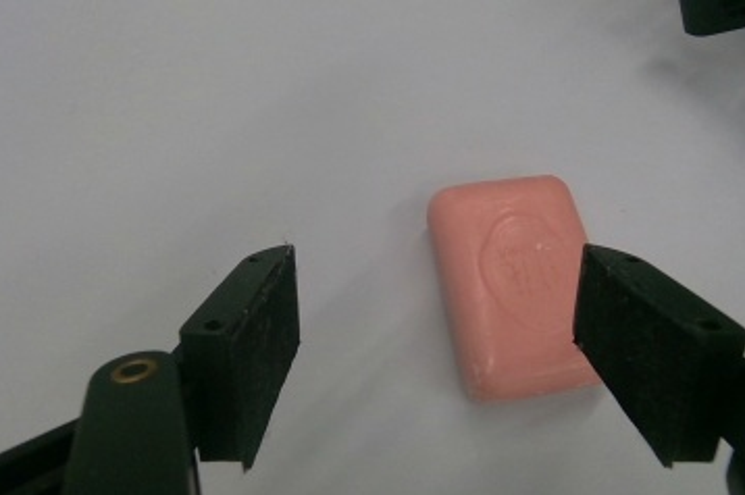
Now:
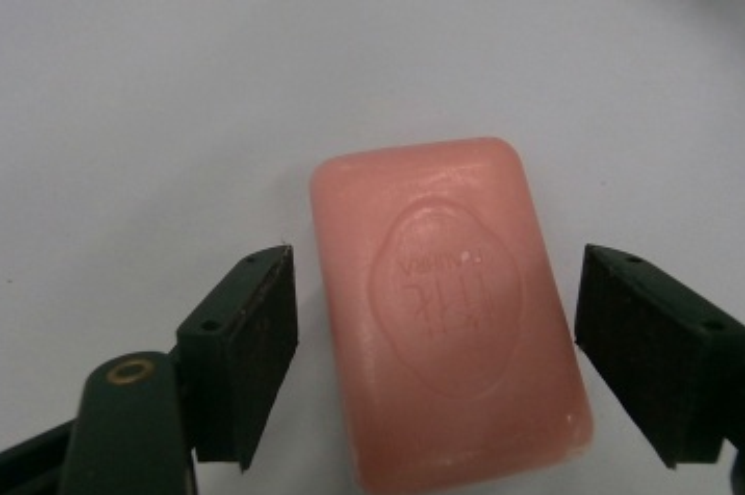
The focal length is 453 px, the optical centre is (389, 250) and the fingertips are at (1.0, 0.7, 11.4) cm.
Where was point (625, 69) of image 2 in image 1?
[636, 132]
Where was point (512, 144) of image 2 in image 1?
[562, 179]
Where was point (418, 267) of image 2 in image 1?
[509, 252]
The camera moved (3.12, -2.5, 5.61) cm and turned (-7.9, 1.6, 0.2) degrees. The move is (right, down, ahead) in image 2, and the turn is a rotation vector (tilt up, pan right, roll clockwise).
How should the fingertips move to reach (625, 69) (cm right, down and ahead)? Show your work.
Same point in image 1: (636, 132)
Lens distortion: small
Without the rotation = (636, 132) rotated by (7.9, -1.6, -0.2) degrees = (630, 64)
Parallax in x = 630 - 625 = 5 px, too small to triangulate
Estimated depth: about 15.1 cm
Right of the camera = (x - centre x) * depth / focal length = (625 - 389) * 15.1 / 453 = 7.9 cm
Down from the camera = (y - centre y) * depth / focal length = (69 - 250) * 15.1 / 453 = -6.0 cm
From the fingertips = (right, down, depth) - fingertips = (7.9, -6.0, 15.1) - (1.0, 0.7, 11.4) = (6.9, -6.7, 3.7) cm
Would closing now pinch that exact spot? no
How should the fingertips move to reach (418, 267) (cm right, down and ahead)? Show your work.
Same point in image 1: (509, 252)
Lens distortion: small
Without the rotation = (509, 252) rotated by (7.9, -1.6, -0.2) degrees = (496, 189)
Parallax in x = 496 - 418 = 78 px
Pixels from centre = 496 - 389 = 107 px
Depth = (focal length * move right - pixels from centre * move ahead) / parallax = (453 * 3.12 - 107 * 5.61) / 78 = (1413.36 - 600.27) / 78 = 813.09 / 78 = 10.4 cm
Right of the camera = (x - centre x) * depth / focal length = (418 - 389) * 10.4 / 453 = 0.7 cm
Down from the camera = (y - centre y) * depth / focal length = (267 - 250) * 10.4 / 453 = 0.4 cm
From the fingertips = (right, down, depth) - fingertips = (0.7, 0.4, 10.4) - (1.0, 0.7, 11.4) = (-0.3, -0.3, -1.0) cm
Would closing now pinch that exact spot? yes
